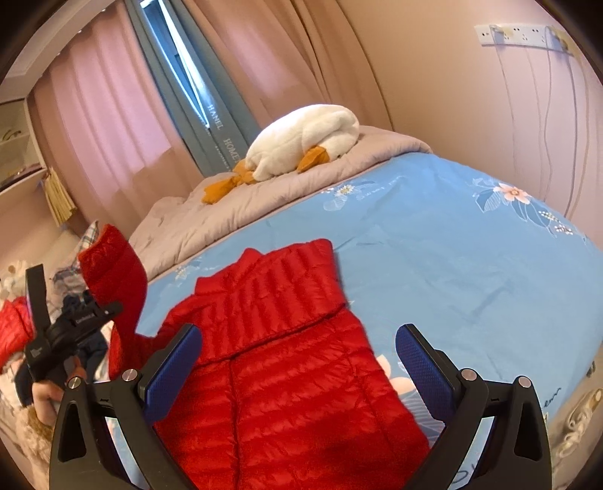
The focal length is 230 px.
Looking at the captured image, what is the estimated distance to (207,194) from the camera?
3.313 feet

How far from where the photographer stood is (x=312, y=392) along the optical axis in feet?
0.810

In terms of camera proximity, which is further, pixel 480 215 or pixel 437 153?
pixel 437 153

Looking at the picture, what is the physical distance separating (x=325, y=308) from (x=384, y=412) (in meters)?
0.167

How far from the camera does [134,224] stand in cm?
135.6

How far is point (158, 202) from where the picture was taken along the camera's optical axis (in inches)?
52.22

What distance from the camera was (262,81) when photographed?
3.551 feet

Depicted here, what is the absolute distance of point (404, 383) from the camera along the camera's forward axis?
225 millimetres

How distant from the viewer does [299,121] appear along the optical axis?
74.2cm

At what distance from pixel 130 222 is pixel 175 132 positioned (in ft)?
2.374

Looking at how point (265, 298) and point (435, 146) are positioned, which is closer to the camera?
point (265, 298)

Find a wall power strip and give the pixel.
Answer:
(524, 34)

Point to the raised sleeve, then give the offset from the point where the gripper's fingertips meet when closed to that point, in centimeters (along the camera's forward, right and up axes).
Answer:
(112, 271), offset (12.7, -27.4, 1.8)

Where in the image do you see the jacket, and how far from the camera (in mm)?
(294,377), 272 mm

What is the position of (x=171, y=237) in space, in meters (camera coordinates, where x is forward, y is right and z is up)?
(0.866, -0.543, 0.092)

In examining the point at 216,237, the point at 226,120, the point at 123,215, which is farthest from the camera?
the point at 123,215

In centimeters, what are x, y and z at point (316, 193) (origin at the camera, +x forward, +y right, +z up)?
(74.9, 5.1, 21.6)

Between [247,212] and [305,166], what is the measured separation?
26.1 centimetres

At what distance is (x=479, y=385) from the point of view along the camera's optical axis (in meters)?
0.053

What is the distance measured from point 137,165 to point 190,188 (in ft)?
1.437
